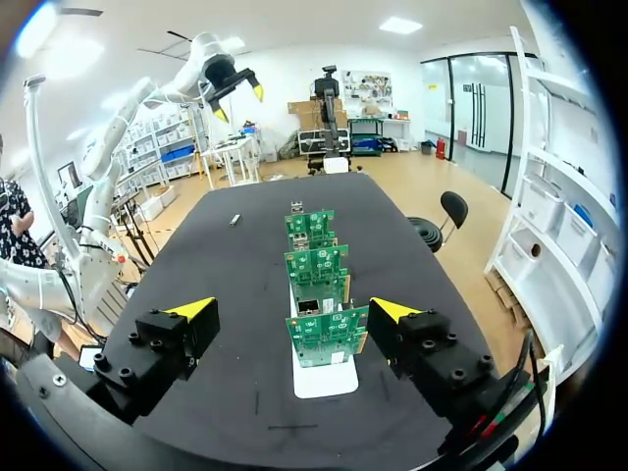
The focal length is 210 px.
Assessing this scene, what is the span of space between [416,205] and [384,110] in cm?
285.3

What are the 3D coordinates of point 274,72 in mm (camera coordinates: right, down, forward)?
(-520, -3082, 3192)

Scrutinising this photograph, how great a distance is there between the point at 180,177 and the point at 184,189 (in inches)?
48.41

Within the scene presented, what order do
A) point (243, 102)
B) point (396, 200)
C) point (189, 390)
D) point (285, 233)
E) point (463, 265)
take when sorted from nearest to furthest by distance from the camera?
point (189, 390) → point (285, 233) → point (463, 265) → point (396, 200) → point (243, 102)

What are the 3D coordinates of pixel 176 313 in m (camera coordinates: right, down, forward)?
(-0.052, 0.035, 0.070)

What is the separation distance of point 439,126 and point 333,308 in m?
4.923

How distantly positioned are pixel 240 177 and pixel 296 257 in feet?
9.924

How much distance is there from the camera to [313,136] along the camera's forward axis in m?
3.469

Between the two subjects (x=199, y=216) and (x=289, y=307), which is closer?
(x=289, y=307)

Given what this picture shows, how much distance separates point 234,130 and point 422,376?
438.7 centimetres

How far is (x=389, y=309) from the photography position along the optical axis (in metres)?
0.086

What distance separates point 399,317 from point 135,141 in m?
5.857

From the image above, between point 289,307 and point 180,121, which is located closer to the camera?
point 289,307

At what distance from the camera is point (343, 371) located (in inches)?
8.43

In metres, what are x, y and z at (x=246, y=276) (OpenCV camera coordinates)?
(-0.106, 0.093, 0.393)

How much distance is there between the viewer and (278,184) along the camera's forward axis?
30.59 inches

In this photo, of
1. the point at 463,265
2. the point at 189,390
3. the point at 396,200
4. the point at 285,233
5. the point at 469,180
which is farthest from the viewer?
the point at 469,180

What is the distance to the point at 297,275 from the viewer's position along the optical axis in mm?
223

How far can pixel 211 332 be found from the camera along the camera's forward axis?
90 millimetres

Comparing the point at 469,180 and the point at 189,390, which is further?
the point at 469,180

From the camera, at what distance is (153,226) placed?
7.757 ft

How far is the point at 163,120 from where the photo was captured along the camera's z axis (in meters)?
3.472

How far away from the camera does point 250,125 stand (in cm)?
342.2
